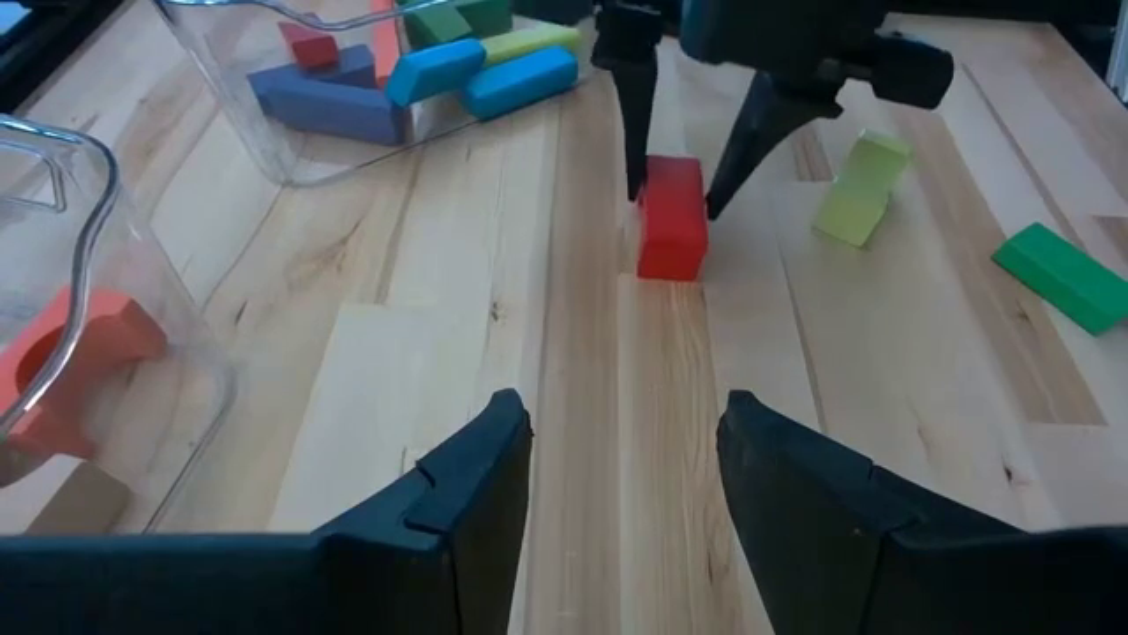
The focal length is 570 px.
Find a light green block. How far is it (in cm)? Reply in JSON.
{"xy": [859, 191], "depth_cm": 29.8}
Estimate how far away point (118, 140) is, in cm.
32.8
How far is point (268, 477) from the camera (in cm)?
22.1
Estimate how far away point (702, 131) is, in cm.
36.0
